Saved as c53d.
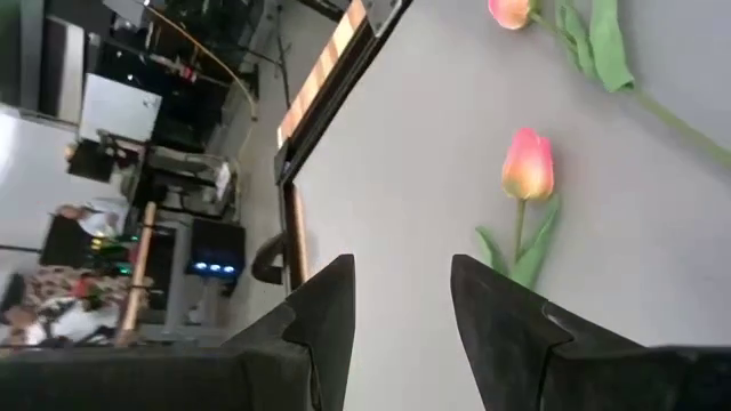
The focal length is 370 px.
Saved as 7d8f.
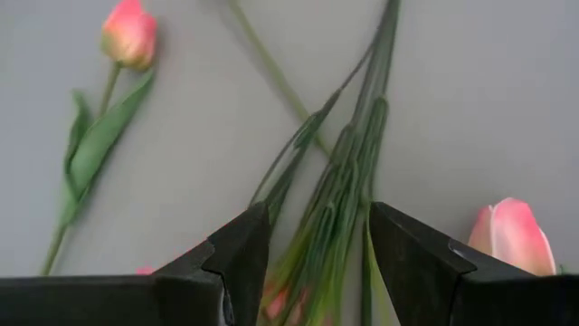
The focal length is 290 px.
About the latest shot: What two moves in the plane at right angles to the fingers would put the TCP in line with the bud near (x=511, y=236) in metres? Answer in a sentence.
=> The planar move that aligns the end effector with the bud near (x=511, y=236) is 0.083 meters to the right and 0.015 meters down.
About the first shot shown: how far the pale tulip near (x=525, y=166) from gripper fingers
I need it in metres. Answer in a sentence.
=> From the end effector fingertips to the pale tulip near (x=525, y=166) it is 0.153 meters.
